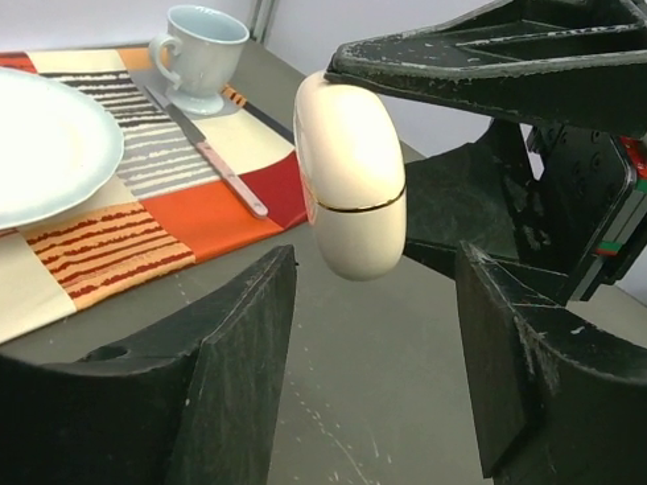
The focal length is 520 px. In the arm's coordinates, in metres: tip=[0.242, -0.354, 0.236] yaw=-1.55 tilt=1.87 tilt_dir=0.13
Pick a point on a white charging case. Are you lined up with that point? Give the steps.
White charging case: at (346, 140)
Spot straight below the gripper: (373, 257)
Gap right in the picture ≈ -0.021 m
Gap up in the picture ≈ -0.017 m (measured parallel to the ground, though from here the point appears above the landing spot)
Picture right, in the arm's axes = (cos(yaw), sin(yaw)) = (cos(-1.55), sin(-1.55)) = (0.021, -1.000)
Picture up, in the arm's axes = (-sin(yaw), cos(yaw)) = (1.000, 0.021)
Move = gap right * picture right + gap up * picture up = -0.021 * (0.021, -1.000) + (-0.017) * (1.000, 0.021) = (-0.017, 0.021) m
Target = tip + move = (0.242, -0.354) + (-0.017, 0.021) = (0.225, -0.333) m
Length of the move = sqrt((-0.017)^2 + 0.021^2) = 0.027 m
Lined up (within 0.02 m)? 0.027 >= 0.02, so no
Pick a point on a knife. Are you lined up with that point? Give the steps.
Knife: at (192, 131)
Spot straight below the gripper: (373, 257)
Gap right in the picture ≈ -0.135 m
Gap up in the picture ≈ 0.375 m
Picture right, in the arm's axes = (cos(yaw), sin(yaw)) = (cos(-1.55), sin(-1.55)) = (0.021, -1.000)
Picture up, in the arm's axes = (-sin(yaw), cos(yaw)) = (1.000, 0.021)
Move = gap right * picture right + gap up * picture up = -0.135 * (0.021, -1.000) + 0.375 * (1.000, 0.021) = (0.372, 0.143) m
Target = tip + move = (0.242, -0.354) + (0.372, 0.143) = (0.614, -0.211) m
Length of the move = sqrt(0.372^2 + 0.143^2) = 0.399 m
Lined up (within 0.02 m)? 0.399 >= 0.02, so no
